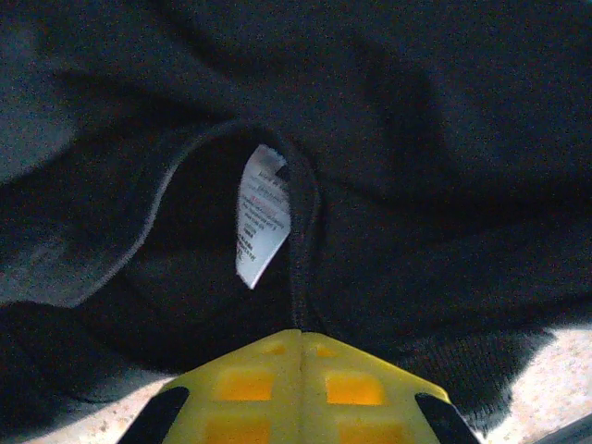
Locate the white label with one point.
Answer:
(262,215)

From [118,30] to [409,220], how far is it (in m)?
0.134

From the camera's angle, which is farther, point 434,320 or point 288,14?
point 288,14

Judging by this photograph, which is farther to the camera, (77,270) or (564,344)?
(564,344)

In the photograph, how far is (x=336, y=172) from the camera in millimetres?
147

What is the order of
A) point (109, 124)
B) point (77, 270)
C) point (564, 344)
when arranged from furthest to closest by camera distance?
point (564, 344)
point (109, 124)
point (77, 270)

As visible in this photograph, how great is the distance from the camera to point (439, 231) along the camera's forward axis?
0.466 ft

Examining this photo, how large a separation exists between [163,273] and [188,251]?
1.3 centimetres

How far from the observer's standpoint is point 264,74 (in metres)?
0.145

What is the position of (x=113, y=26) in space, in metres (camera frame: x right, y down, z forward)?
(-0.069, -0.074, 0.134)

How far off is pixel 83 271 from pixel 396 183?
11.8 cm

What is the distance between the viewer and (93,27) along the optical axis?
133 mm

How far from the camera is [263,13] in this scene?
0.469 ft

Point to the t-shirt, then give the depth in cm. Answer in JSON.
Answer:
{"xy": [416, 186], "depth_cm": 14.3}

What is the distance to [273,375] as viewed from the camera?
70mm

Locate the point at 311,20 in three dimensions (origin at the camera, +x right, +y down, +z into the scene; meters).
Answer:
(0.006, -0.082, 0.146)

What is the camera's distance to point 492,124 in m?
0.137

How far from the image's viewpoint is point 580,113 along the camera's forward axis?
0.131 m
